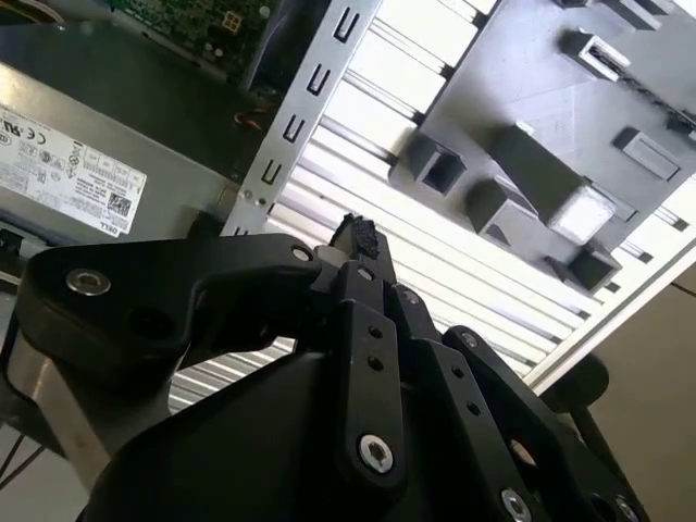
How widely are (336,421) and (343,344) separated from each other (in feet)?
0.065

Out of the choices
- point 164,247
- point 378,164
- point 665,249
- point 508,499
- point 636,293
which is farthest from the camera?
point 636,293

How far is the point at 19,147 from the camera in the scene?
7.98 inches

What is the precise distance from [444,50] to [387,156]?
0.089 meters

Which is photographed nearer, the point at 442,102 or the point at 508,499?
the point at 508,499

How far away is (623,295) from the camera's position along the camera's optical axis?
42.7 centimetres

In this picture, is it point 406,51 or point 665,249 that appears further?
point 665,249

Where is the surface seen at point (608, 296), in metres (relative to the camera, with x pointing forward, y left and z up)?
(0.426, -0.261, -0.036)

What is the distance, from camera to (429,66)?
322 mm

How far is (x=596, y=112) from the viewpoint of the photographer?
0.328 m

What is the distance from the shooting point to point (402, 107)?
0.337m

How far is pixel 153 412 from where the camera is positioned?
6.8 centimetres

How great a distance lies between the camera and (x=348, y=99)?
0.335 metres

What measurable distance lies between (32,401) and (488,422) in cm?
8.1

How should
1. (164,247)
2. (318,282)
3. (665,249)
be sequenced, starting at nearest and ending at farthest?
(164,247)
(318,282)
(665,249)

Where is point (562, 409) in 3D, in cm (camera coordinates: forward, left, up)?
(166.9, -84.5, -58.4)

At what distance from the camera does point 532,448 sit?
0.091m

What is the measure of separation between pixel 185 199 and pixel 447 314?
0.306 meters

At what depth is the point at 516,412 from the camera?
0.317 feet

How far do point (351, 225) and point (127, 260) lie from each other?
0.084 metres

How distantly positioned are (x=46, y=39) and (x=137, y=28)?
0.324 ft

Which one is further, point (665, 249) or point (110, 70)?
point (665, 249)

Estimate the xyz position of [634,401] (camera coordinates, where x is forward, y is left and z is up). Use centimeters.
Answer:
(165.8, -112.1, -55.2)
